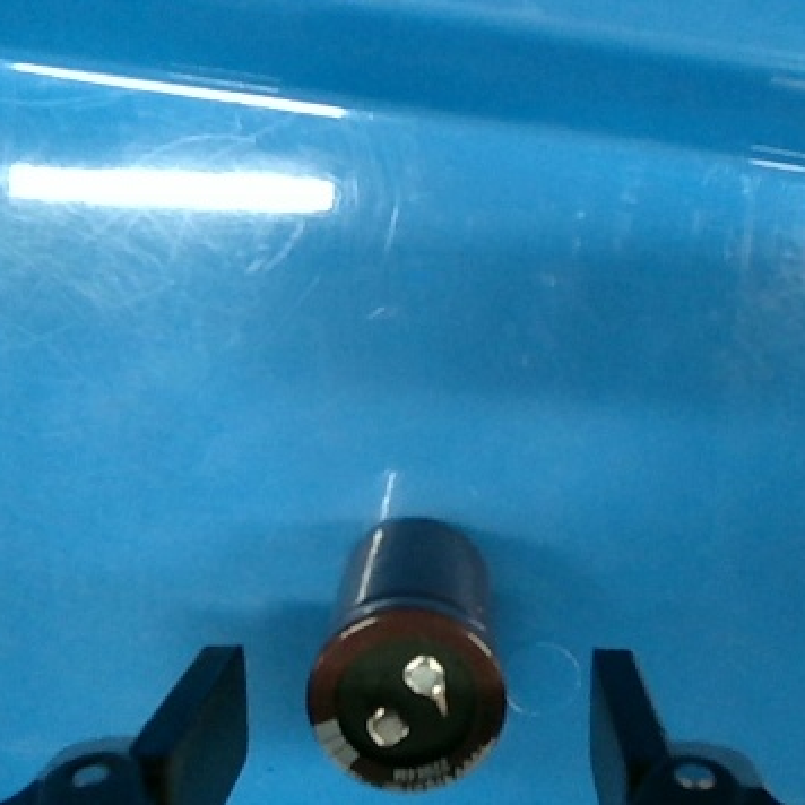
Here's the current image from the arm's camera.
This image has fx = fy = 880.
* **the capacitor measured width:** 2.7 cm
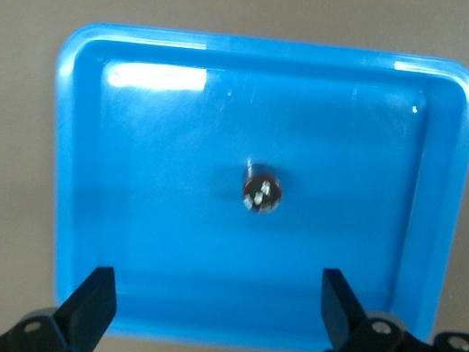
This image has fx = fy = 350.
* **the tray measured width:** 33.4 cm
